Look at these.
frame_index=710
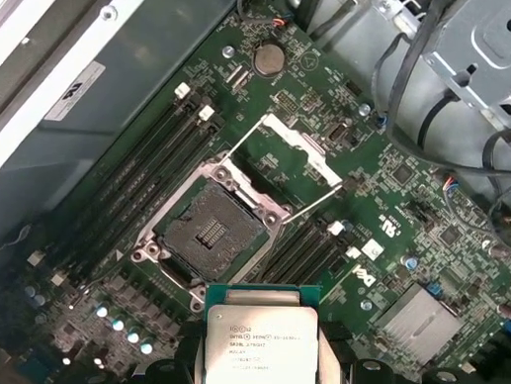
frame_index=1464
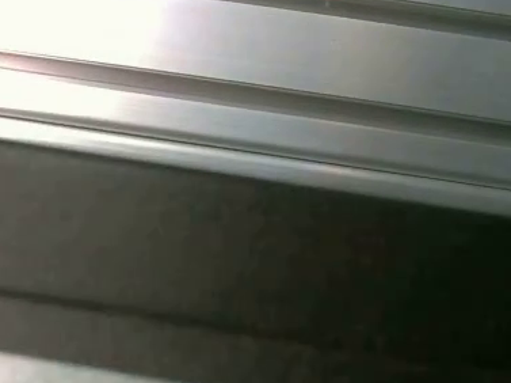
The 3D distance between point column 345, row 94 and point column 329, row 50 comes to 0.017 m.
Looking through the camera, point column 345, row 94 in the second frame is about 0.202 m away.
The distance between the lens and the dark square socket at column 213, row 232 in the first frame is 0.276 m.
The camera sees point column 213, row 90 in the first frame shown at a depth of 0.266 m.
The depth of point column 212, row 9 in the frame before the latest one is 0.229 m.
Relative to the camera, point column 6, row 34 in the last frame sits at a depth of 0.221 m.
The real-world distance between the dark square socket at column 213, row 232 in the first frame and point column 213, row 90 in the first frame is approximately 0.098 m.
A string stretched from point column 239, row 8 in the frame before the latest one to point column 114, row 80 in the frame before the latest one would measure 0.100 m.
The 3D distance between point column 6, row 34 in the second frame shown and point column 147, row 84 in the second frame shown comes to 0.059 m.
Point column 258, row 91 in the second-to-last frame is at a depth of 0.268 m.
